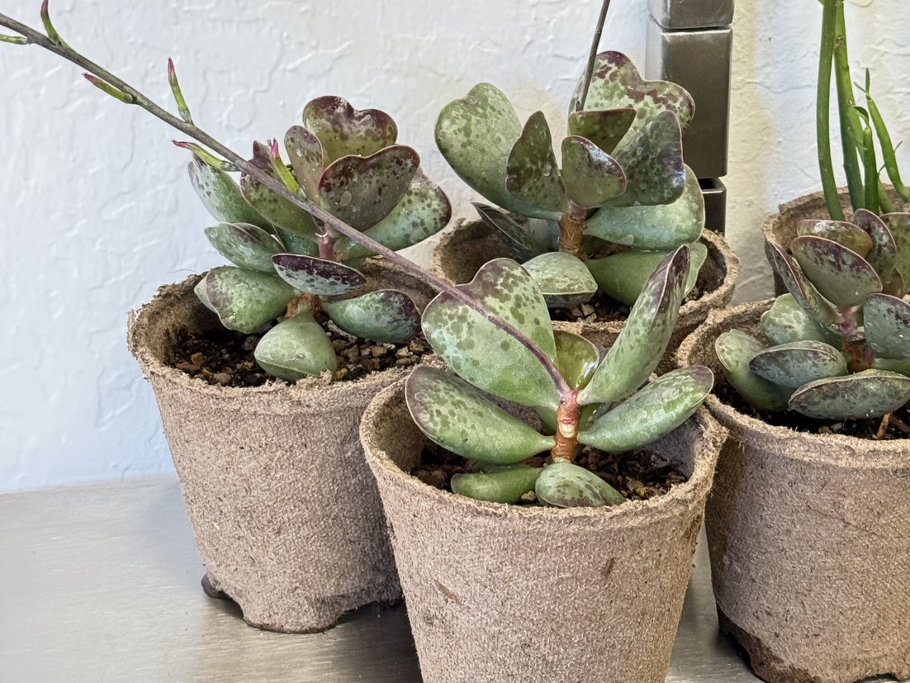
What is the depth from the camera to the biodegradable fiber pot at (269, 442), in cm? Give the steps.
Opposite edges: (189, 276), (308, 630)
Real size parallel to the image plane ≈ 13.0 cm
Size in the image = √((308 - 189)² + (630 - 276)²) = 373 px
Focal length ≈ 1440 px
Distance = focal length · real size / size in the image = 1440 · 13.0 / 373 = 50.2 cm
